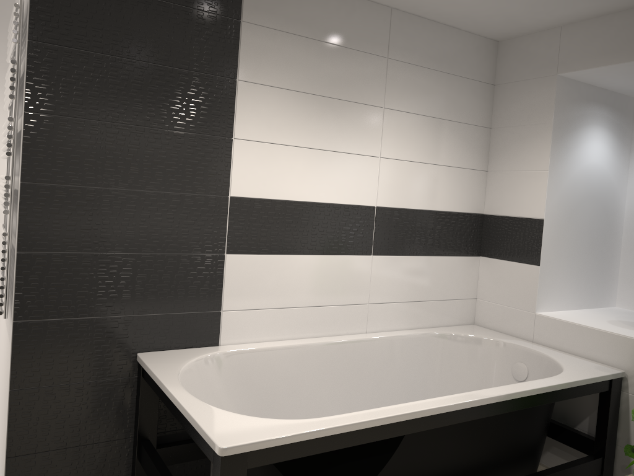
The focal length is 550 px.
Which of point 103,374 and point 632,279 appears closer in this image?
point 103,374

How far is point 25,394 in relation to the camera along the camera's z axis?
2.25m

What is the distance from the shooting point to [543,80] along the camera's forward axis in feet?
10.7

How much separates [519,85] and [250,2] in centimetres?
177

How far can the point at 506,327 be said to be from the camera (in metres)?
3.41

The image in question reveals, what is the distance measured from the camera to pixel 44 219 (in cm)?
224

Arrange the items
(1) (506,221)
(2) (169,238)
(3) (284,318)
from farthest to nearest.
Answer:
(1) (506,221)
(3) (284,318)
(2) (169,238)

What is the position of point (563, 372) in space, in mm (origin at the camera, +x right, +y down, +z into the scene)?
(1191, 739, 2655)

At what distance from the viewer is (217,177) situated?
261cm

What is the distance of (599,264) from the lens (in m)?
3.55

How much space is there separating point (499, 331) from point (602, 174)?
1194 mm

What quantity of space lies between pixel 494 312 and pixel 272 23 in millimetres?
2207

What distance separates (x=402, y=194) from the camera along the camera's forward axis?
3224mm

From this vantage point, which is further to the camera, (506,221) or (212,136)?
(506,221)

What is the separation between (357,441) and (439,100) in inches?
84.3

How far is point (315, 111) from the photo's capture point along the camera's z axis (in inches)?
113

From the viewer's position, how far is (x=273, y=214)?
279cm

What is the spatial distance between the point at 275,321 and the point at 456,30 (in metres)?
2.06

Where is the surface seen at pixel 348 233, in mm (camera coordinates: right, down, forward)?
(177, 78, 3043)

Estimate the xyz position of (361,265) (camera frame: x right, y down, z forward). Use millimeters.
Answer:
(254, 258, 3106)

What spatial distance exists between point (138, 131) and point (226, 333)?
104 centimetres

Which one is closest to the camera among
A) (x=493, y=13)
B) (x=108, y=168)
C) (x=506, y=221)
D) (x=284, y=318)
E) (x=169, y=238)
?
(x=108, y=168)

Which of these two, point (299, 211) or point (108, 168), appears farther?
point (299, 211)
